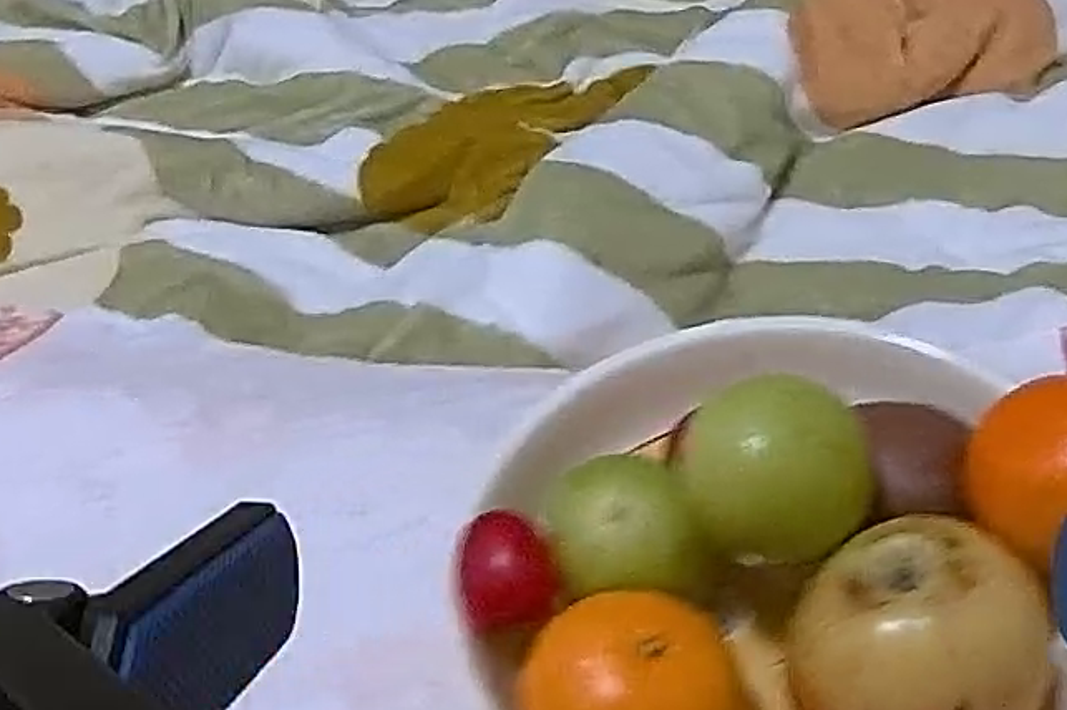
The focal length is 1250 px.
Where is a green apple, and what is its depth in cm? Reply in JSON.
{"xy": [774, 458], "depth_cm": 32.4}
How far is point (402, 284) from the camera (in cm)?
74.1
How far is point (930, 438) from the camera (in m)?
0.365
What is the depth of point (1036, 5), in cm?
93.4
